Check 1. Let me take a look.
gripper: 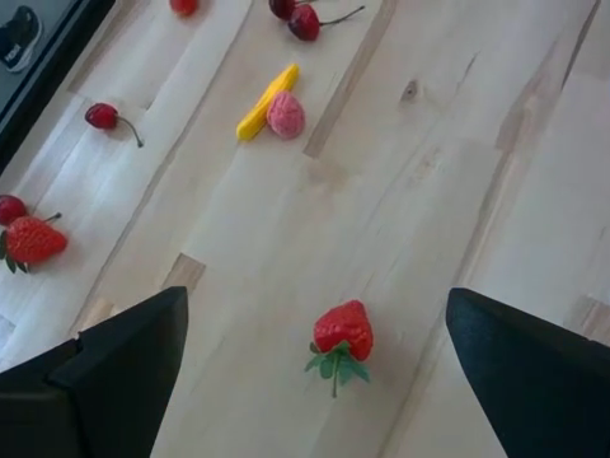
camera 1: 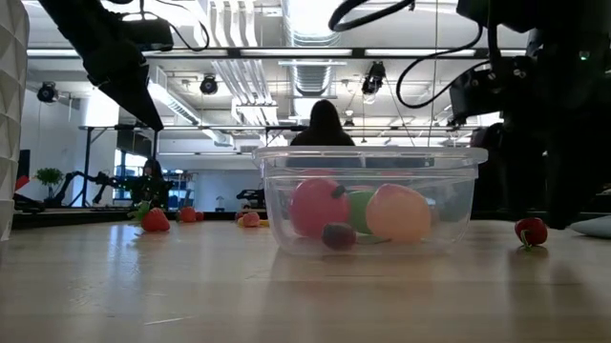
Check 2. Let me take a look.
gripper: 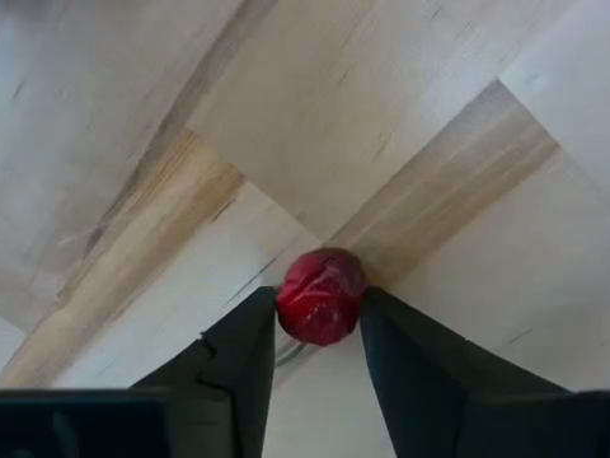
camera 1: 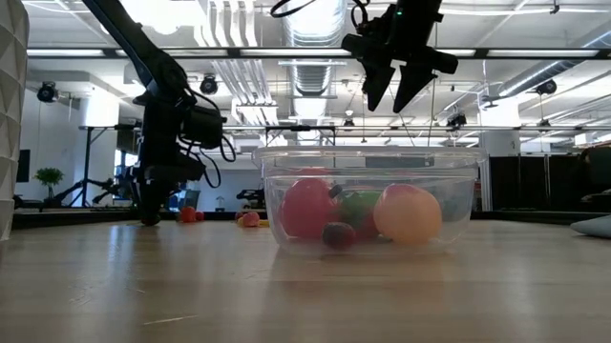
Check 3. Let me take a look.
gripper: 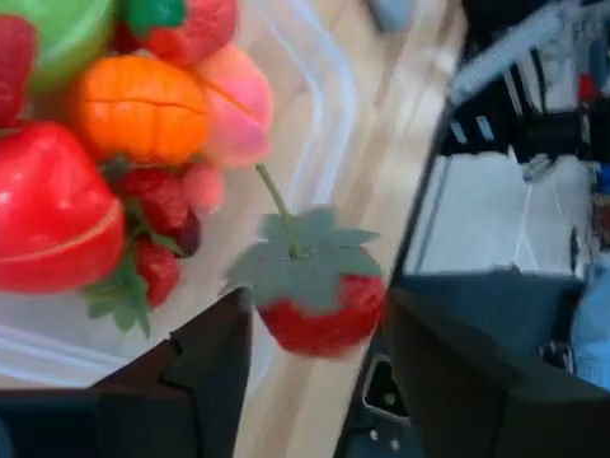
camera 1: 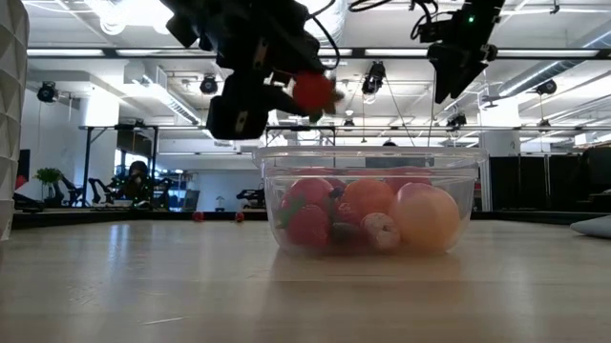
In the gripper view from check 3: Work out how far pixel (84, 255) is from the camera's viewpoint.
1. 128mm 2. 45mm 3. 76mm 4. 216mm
1

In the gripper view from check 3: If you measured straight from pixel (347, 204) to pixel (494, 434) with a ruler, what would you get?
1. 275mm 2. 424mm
1

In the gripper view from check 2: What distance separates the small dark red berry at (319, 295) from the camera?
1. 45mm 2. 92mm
2

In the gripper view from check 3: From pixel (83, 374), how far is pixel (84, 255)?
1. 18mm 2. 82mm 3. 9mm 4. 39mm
2

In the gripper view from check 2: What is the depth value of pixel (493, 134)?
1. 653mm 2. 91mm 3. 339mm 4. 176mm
2

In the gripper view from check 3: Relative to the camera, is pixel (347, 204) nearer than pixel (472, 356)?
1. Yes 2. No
2

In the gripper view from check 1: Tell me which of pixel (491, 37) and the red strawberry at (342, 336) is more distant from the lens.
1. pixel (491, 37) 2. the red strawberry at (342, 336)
1

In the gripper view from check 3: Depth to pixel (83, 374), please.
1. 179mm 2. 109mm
1

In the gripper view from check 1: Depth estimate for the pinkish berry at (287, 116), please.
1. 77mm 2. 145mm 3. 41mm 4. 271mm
4

